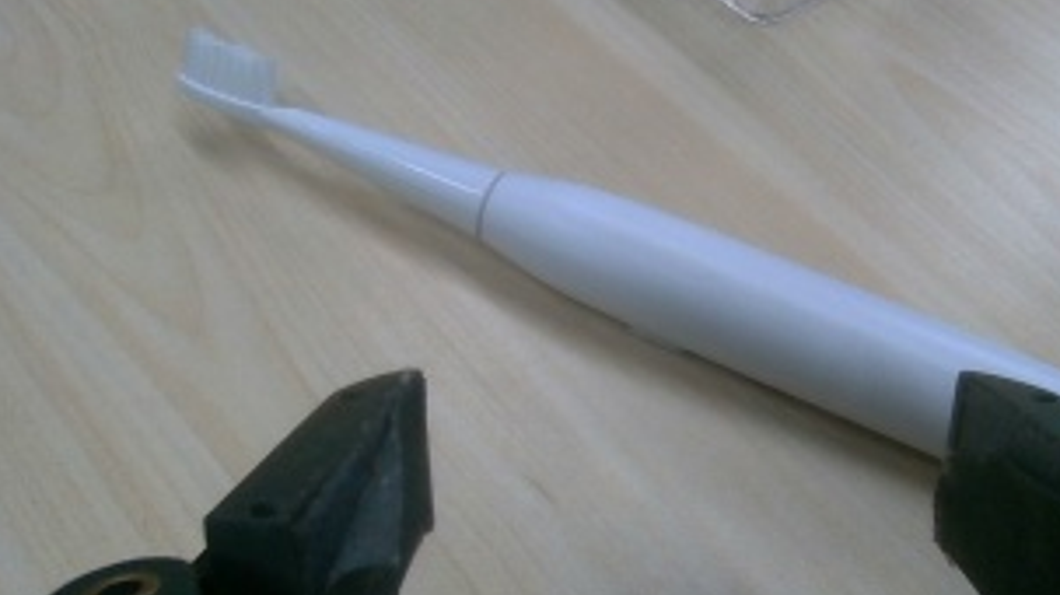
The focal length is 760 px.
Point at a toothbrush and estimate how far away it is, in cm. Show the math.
Location: (708, 295)
Endpoints: (673, 344), (716, 237)
Span in the image = sqrt((716 - 673)^2 + (344 - 237)^2) = 115 px
Real span ≈ 2.3 cm
Depth = focal length * real span / span in the image = 760 * 2.3 / 115 = 15.2 cm
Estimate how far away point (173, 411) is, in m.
0.147
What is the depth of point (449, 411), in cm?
15.3
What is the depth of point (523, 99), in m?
0.199
